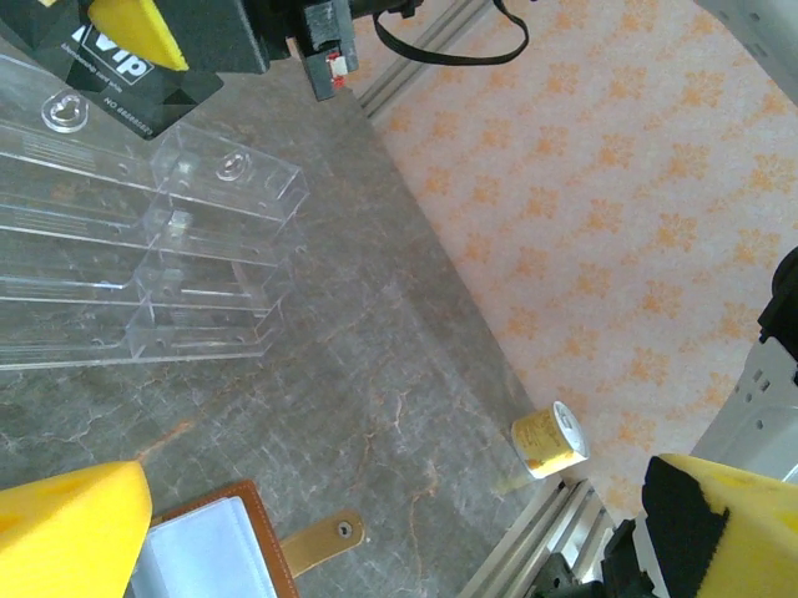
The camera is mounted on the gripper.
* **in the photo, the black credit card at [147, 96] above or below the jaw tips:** above
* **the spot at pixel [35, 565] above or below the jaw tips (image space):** below
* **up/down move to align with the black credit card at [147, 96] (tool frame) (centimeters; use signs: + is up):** +5.8
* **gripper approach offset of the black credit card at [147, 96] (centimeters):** 19.0
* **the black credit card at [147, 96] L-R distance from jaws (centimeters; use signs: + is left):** +12.6
